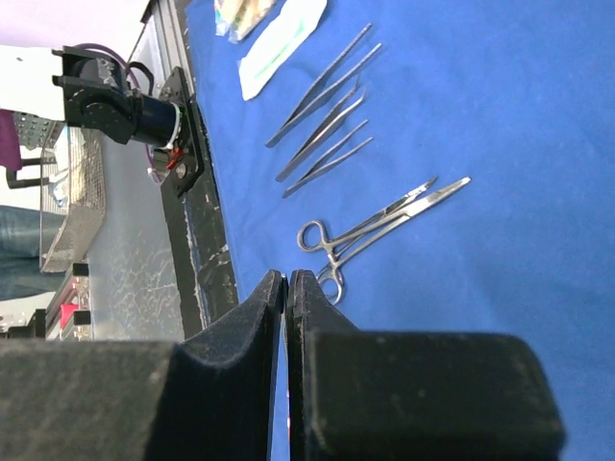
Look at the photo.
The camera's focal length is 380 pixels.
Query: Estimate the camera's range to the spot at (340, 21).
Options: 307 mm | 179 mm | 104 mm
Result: 307 mm
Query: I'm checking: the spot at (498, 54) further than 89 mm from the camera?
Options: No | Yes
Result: Yes
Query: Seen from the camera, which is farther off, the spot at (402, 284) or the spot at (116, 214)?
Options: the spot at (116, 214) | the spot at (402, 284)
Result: the spot at (116, 214)
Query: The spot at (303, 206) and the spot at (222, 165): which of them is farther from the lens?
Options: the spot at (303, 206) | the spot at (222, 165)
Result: the spot at (222, 165)
